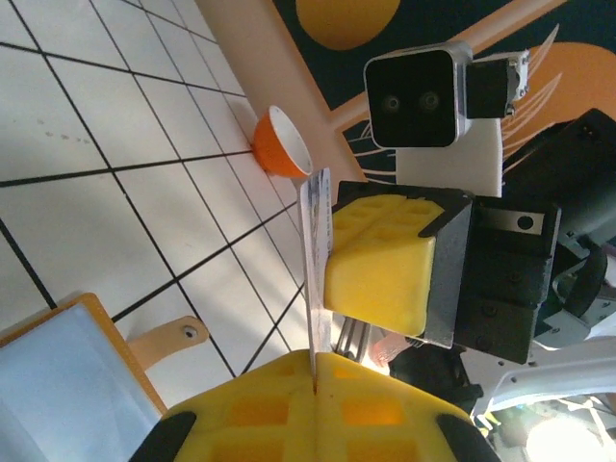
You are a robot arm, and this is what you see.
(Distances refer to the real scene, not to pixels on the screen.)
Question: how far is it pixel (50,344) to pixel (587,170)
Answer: distance from pixel (50,344) to pixel (587,170) is roughly 291 mm

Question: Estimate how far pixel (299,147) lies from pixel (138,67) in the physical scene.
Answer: Measured in 3D, the distance from pixel (138,67) to pixel (299,147) is 282 mm.

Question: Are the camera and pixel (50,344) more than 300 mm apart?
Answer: no

